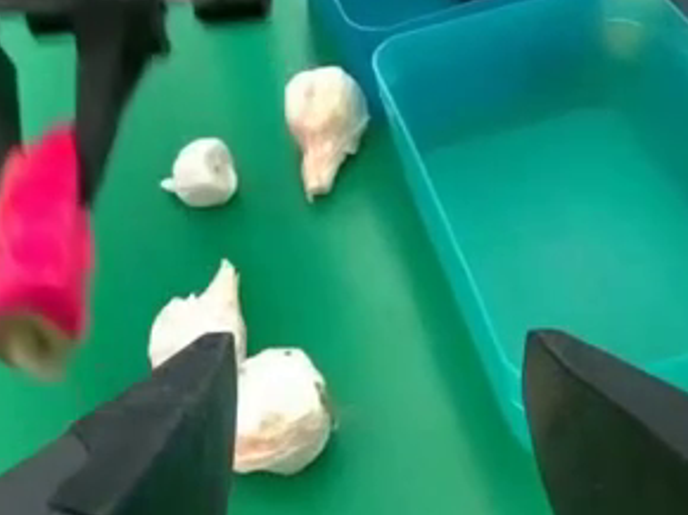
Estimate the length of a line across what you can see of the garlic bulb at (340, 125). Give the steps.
Real span ≈ 3.7 cm
Edges: (295, 138), (366, 118)
Span in pixels = sqrt((366 - 295)^2 + (138 - 118)^2) = 74 px
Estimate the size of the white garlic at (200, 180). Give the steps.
Real span ≈ 3.5 cm
Edges: (184, 203), (226, 146)
Span in pixels = sqrt((226 - 184)^2 + (203 - 146)^2) = 71 px
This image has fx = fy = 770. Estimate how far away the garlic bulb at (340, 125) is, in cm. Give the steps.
Depth = focal length * real span / span in pixels = 770 * 3.7 / 74 = 38.5 cm
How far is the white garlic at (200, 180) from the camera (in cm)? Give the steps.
Depth = focal length * real span / span in pixels = 770 * 3.5 / 71 = 38.0 cm
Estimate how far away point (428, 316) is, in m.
0.321
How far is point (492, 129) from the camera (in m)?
0.377
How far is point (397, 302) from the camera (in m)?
0.328
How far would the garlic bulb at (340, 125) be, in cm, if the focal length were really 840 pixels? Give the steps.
Depth = focal length * real span / span in pixels = 840 * 3.7 / 74 = 42.0 cm
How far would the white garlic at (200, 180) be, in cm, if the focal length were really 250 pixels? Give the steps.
Depth = focal length * real span / span in pixels = 250 * 3.5 / 71 = 12.3 cm
